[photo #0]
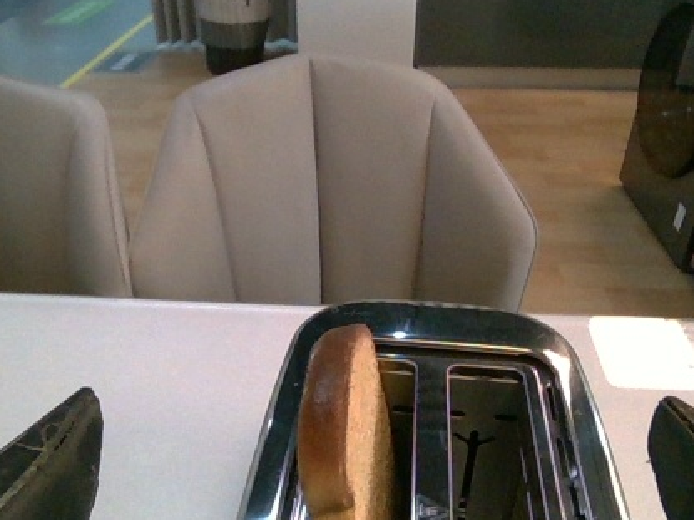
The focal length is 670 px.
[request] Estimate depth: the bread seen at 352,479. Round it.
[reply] 24 cm.
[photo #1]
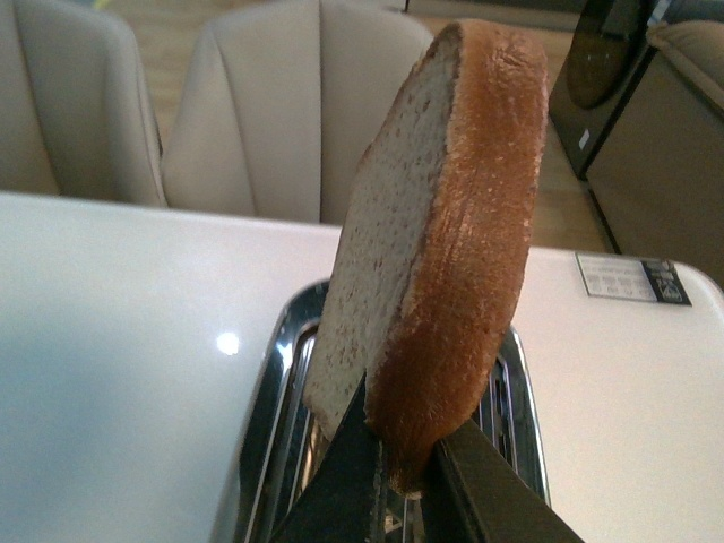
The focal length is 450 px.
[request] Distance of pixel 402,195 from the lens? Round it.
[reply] 10 cm.
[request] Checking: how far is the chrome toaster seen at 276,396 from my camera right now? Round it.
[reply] 24 cm.
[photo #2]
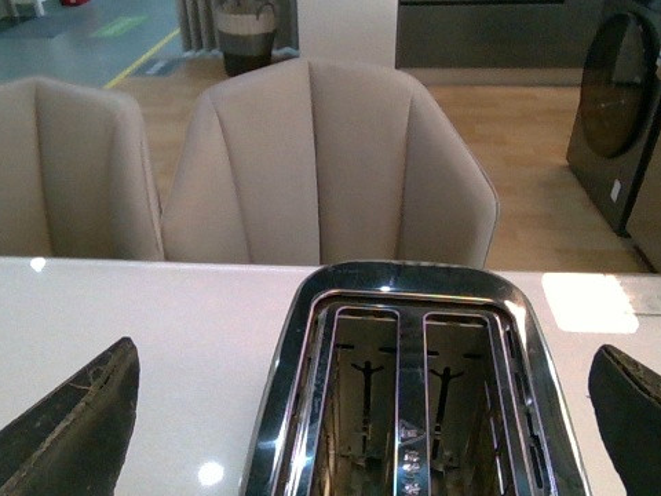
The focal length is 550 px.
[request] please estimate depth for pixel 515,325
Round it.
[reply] 33 cm.
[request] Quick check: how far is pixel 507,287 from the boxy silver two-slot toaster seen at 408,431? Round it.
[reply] 13 cm.
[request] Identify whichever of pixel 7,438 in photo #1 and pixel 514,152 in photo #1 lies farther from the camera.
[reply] Pixel 7,438 in photo #1.
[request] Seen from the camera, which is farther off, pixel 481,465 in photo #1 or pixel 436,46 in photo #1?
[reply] Pixel 436,46 in photo #1.
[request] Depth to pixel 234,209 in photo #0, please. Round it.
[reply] 84 cm.
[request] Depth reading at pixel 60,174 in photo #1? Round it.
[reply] 73 cm.
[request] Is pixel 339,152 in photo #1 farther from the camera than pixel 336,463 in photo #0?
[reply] Yes.
